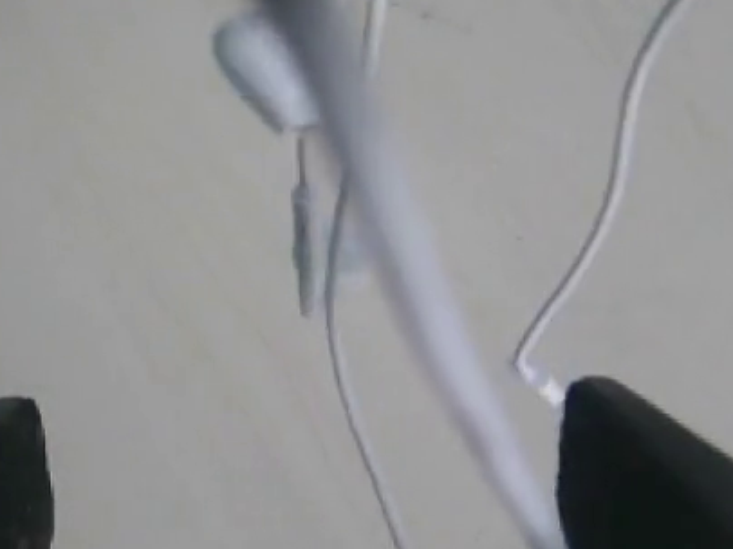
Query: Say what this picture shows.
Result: It shows white cables and a rounded white object against a pale surface, with dark gripper fingers at the lower edges.
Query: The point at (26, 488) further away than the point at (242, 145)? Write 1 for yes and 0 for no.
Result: 0
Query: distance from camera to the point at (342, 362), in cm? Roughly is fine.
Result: Maybe 39 cm.
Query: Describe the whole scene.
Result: Several white cables run across a pale, plain surface, and a thick blurry one passes close to the camera. A rounded white object with a thin grey piece below it is near the top. Dark gripper fingers show at the lower left and lower right.
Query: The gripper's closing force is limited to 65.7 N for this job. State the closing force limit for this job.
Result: 65.7 N
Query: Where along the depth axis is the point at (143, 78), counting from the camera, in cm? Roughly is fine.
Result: Roughly 44 cm.
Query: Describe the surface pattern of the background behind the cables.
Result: It is a mostly plain, pale grey-beige surface with a few faint dark specks.
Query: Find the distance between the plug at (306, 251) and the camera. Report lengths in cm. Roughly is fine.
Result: Roughly 41 cm.
